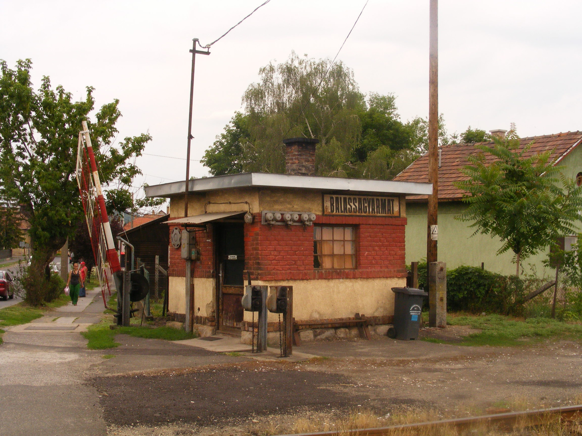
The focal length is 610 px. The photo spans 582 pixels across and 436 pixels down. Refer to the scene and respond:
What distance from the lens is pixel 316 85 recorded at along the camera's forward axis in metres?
41.2

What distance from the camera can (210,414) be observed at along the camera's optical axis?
21.9 ft

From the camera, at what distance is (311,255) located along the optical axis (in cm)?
1205

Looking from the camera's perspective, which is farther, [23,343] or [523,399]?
[23,343]

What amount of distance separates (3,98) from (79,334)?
970 cm

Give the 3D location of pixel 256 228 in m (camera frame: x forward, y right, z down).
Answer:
(11.45, -0.64, 0.19)

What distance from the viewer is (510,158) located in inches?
601

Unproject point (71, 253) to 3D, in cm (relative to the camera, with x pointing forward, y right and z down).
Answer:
(4075, -1457, 236)

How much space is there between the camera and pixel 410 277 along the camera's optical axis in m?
14.1

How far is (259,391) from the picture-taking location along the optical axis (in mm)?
7766

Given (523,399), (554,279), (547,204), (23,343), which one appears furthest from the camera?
(554,279)

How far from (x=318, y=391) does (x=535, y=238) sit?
9065 mm

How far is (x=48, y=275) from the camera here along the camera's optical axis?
21250 mm

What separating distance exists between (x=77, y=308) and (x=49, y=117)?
262 inches

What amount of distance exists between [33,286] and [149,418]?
1428cm

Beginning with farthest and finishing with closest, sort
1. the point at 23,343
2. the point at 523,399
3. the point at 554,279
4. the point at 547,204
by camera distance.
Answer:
the point at 554,279 > the point at 547,204 > the point at 23,343 > the point at 523,399

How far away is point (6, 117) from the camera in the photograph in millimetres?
18875

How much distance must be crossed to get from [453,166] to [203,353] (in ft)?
45.0

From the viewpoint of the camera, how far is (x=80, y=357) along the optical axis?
9.88 metres

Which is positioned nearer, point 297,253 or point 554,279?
point 297,253

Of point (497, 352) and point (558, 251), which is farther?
point (558, 251)

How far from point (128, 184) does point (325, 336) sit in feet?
37.4

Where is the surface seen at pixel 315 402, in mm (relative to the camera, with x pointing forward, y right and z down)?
(7305, 293, 2201)
